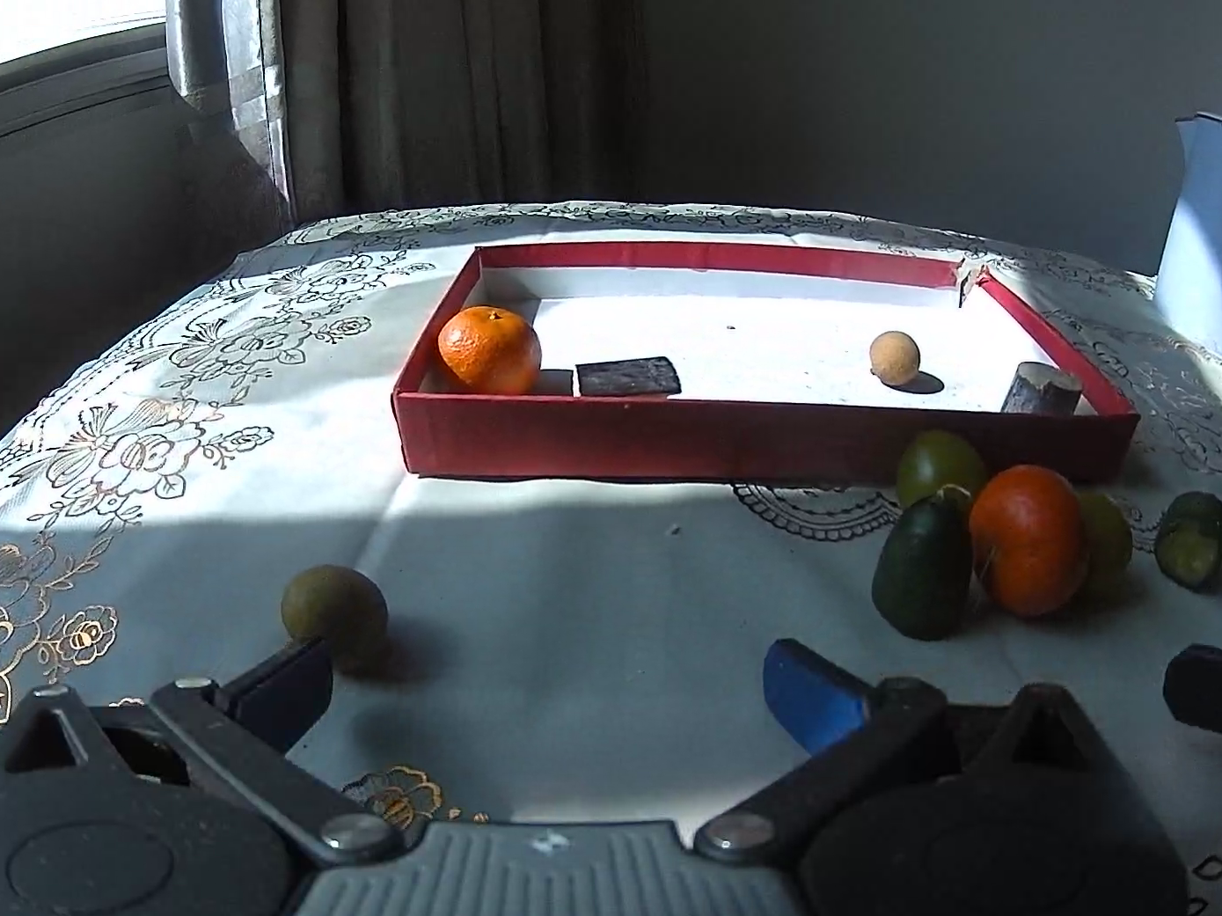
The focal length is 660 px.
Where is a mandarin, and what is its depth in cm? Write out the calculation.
Position in the image: (490, 349)
Endpoints: (438, 348), (540, 352)
Apparent span = √((540 - 438)² + (352 - 348)²) = 102 px
Physical span ≈ 4.1 cm
Distance = focal length · physical span / apparent span = 660 · 4.1 / 102 = 26.5 cm
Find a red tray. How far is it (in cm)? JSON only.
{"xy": [549, 433], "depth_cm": 21.9}
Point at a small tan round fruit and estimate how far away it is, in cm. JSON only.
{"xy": [891, 354], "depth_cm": 27.0}
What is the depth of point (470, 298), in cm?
33.9
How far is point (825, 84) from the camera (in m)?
1.005
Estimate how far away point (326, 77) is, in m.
0.601
